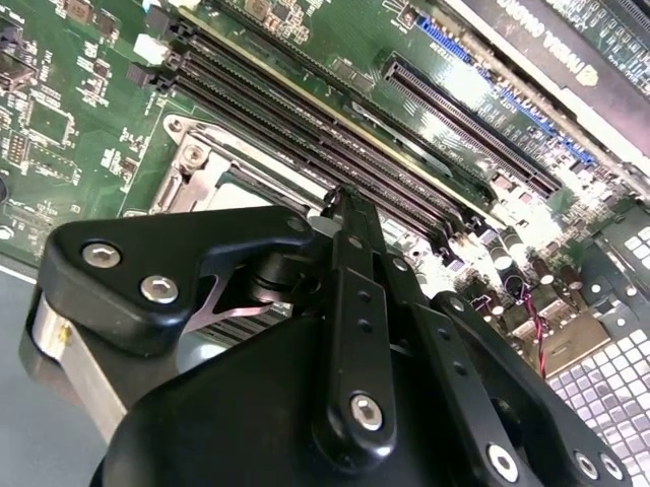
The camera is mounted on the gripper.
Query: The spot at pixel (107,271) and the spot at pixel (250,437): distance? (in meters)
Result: In the real scene, the spot at pixel (107,271) and the spot at pixel (250,437) are separated by 0.039 meters, point to point.
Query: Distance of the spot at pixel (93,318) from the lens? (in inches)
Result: The estimated depth of the spot at pixel (93,318) from the camera is 2.8 inches.
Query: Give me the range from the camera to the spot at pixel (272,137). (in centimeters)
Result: Looking through the camera, the spot at pixel (272,137) is about 16.4 centimeters away.
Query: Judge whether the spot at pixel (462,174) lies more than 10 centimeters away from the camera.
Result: yes
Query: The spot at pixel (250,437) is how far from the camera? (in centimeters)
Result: The estimated depth of the spot at pixel (250,437) from the camera is 6.0 centimeters.
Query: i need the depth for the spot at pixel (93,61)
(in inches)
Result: Relative to the camera, the spot at pixel (93,61) sits at a depth of 6.0 inches.
